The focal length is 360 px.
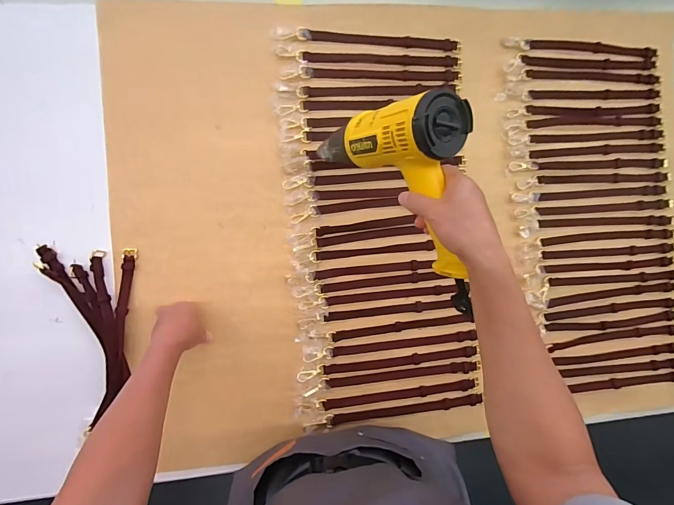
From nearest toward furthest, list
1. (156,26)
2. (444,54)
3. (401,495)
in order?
(401,495) < (156,26) < (444,54)

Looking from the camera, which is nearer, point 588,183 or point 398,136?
point 398,136

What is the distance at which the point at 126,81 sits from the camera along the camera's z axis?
564mm

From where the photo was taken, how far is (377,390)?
63.8 centimetres

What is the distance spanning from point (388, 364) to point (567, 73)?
64.7cm

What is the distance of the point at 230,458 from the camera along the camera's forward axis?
1.949ft

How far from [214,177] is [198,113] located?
0.366 ft

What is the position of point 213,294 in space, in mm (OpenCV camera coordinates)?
(-212, 72, 611)

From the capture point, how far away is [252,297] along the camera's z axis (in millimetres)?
622

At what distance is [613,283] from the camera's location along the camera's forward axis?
681 mm

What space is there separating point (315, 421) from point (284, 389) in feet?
0.25

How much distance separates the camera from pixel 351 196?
618mm

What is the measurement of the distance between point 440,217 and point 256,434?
1.604 ft

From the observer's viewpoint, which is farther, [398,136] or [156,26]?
[156,26]

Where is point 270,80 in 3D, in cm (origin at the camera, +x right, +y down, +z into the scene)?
(-11.5, -29.6, 61.4)

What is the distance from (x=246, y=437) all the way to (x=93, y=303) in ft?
1.09

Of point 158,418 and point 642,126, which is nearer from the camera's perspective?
point 158,418

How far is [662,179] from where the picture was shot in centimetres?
70.8

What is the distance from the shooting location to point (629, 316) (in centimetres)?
68.2

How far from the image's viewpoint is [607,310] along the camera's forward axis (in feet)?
2.23

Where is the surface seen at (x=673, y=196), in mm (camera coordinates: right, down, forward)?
(662, -110, 704)

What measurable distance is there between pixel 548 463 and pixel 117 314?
1.989 feet

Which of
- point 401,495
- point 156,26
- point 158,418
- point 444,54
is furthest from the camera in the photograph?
point 444,54
